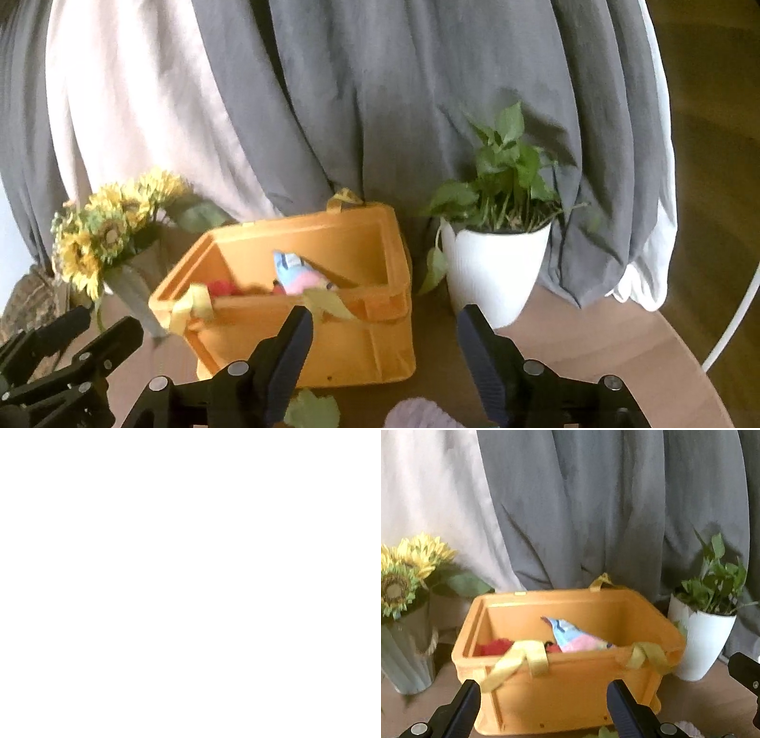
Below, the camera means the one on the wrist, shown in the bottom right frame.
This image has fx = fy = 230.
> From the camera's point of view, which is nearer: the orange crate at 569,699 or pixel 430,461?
orange crate at 569,699
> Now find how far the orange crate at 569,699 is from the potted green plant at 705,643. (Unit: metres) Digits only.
0.253
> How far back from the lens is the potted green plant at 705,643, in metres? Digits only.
0.343
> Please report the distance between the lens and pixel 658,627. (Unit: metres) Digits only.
0.318
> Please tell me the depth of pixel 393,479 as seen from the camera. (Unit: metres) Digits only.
0.316
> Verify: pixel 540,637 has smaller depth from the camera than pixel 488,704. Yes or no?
no
